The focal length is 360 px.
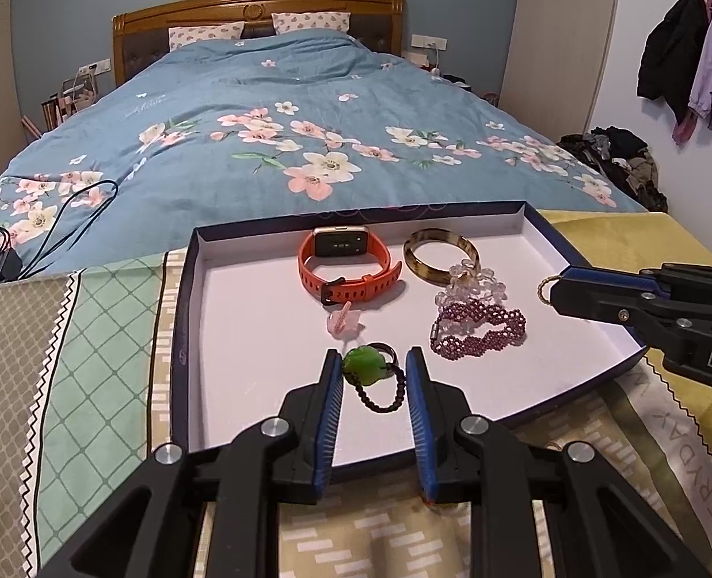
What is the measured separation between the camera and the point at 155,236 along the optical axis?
0.380m

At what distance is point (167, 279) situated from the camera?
0.809 feet

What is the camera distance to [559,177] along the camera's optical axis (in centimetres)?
66.7

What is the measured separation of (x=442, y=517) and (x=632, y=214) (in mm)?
483

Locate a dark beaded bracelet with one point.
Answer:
[384,397]

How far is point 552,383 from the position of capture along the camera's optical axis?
0.198m

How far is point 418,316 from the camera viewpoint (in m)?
0.236

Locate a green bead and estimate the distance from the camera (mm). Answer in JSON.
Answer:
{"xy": [361, 365], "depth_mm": 122}

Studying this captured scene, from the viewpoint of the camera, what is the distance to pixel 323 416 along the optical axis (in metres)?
0.090

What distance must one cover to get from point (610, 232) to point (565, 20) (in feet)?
6.887

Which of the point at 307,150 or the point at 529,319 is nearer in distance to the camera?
the point at 529,319

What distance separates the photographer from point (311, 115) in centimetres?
77.8

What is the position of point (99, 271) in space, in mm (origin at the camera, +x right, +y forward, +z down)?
(-215, 240, -11)

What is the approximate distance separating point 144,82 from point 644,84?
89.07 inches

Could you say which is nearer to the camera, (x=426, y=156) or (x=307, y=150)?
(x=307, y=150)

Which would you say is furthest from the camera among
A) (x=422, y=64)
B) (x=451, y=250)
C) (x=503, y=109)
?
(x=503, y=109)

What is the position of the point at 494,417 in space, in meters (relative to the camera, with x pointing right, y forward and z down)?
(0.078, 0.182, 0.075)

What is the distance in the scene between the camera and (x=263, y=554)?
0.154 feet

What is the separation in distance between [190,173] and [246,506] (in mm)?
505
